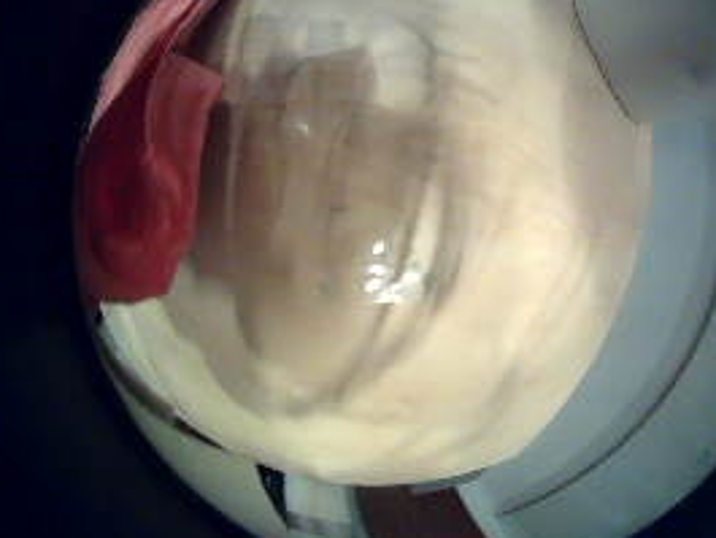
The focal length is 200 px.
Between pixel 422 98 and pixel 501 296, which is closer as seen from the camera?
pixel 422 98

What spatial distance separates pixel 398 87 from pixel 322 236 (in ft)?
0.244

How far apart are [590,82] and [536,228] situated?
0.133 metres

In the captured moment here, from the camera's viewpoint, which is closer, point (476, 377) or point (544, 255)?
point (544, 255)

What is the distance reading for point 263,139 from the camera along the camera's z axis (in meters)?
0.079

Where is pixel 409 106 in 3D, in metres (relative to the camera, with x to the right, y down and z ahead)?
(0.017, -0.069, 0.068)

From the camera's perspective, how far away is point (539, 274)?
94 millimetres

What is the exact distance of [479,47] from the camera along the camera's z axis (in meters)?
0.048

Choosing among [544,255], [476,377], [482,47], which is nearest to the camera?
[482,47]

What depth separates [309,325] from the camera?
0.111 m

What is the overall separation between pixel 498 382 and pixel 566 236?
125 millimetres

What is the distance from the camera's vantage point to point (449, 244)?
0.090 metres

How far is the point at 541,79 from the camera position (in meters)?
0.047

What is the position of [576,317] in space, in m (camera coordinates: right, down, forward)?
(0.175, 0.059, 0.108)

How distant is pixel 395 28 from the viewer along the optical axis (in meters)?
0.052

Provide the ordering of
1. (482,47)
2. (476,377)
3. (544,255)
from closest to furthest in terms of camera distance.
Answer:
(482,47), (544,255), (476,377)

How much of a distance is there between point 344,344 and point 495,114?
14.4 cm

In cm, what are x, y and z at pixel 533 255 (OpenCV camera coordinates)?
(10.0, -0.2, 8.9)

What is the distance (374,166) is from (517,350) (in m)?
0.156

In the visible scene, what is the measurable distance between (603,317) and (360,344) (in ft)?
0.799

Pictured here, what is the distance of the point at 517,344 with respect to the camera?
0.378 feet

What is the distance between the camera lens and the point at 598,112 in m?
0.042

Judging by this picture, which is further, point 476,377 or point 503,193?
point 476,377
